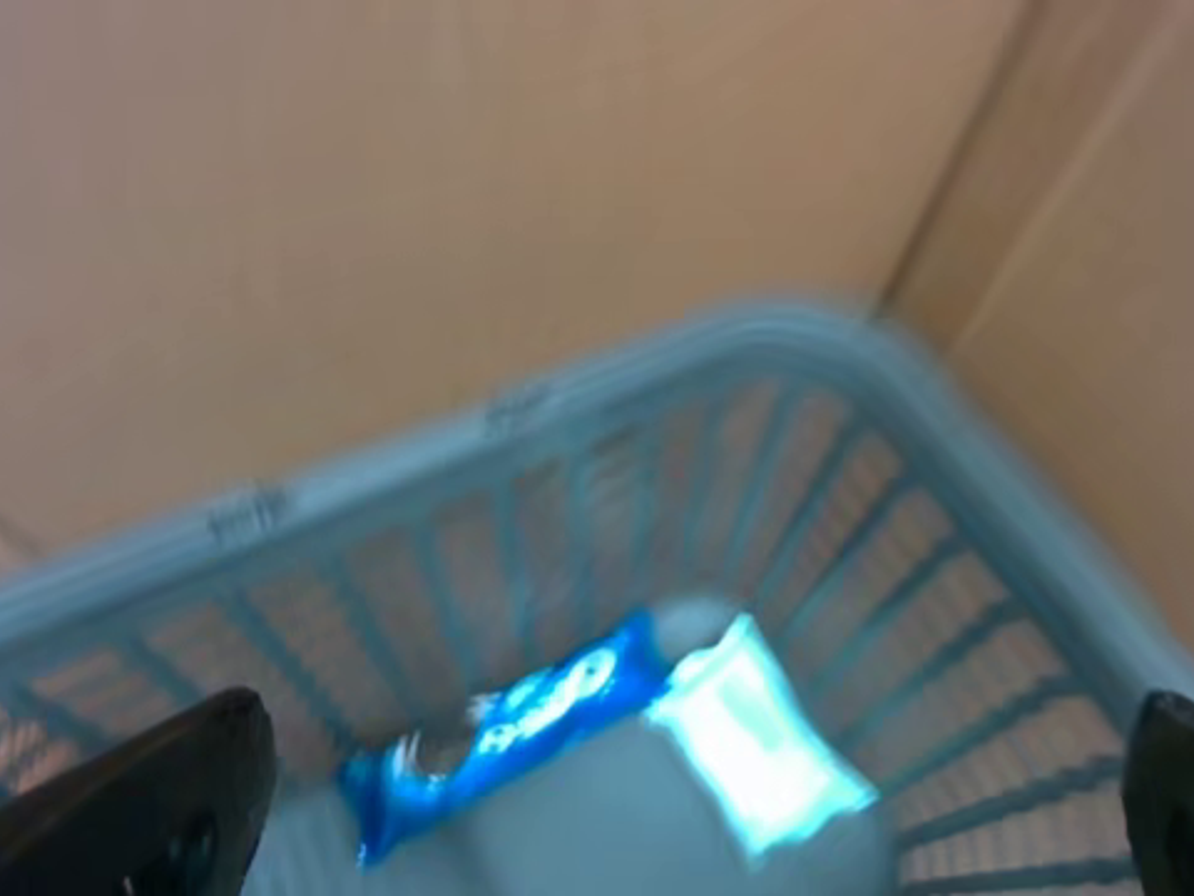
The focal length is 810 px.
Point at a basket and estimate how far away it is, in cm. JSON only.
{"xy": [759, 461], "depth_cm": 43.1}
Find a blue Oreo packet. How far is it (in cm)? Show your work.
Location: (603, 683)
Edges: (357, 814), (654, 642)
Apparent span = √((654 - 357)² + (814 - 642)²) = 343 px
Actual span ≈ 19.0 cm
Distance from the camera = focal length · actual span / apparent span = 810 · 19.0 / 343 = 44.9 cm
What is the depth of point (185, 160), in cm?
30.6
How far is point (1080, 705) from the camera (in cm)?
31.4
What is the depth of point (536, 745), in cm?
46.1
